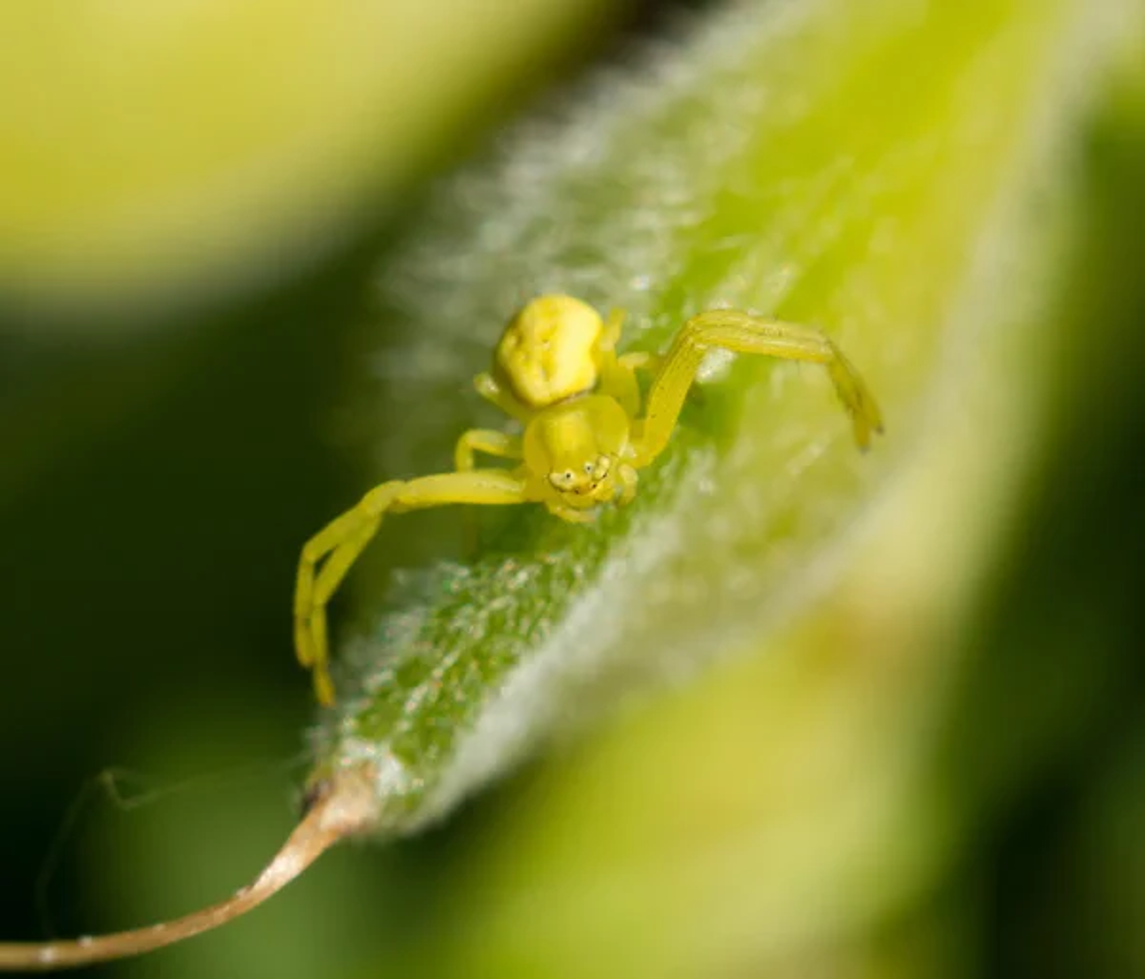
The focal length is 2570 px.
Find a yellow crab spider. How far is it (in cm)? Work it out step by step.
Location: (563, 434)
Edges: (300, 565), (815, 331)
Size in pixels = √((815 − 300)² + (565 − 331)²) = 566 px
Real size ≈ 1.3 cm
Depth = focal length × real size ÷ size in pixels = 2570 × 1.3 ÷ 566 = 5.9 cm
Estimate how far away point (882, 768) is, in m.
0.077
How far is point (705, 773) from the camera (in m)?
0.076
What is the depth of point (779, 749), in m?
0.076
